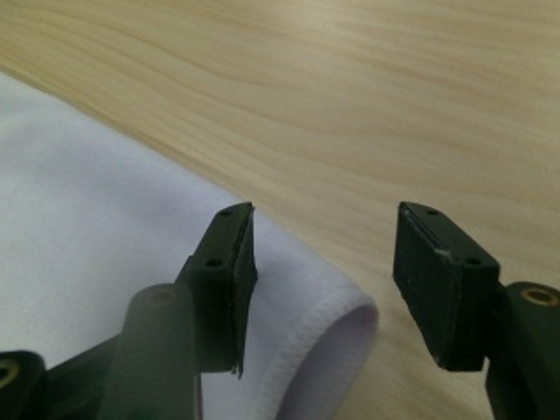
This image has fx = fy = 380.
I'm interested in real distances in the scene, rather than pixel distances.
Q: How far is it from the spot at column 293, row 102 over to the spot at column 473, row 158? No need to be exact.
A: I get 9 cm.
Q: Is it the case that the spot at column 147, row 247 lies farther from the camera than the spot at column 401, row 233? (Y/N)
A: Y
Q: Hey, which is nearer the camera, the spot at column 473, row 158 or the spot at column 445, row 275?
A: The nearer one is the spot at column 445, row 275.
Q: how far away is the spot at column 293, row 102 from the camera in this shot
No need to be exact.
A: Maybe 19 cm.
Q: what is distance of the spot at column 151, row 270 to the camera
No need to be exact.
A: 15 cm from the camera.
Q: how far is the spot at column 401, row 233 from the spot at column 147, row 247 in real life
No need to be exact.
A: Best guess: 10 cm.
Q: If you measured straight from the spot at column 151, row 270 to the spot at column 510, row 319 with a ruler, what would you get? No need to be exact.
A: approx 12 cm
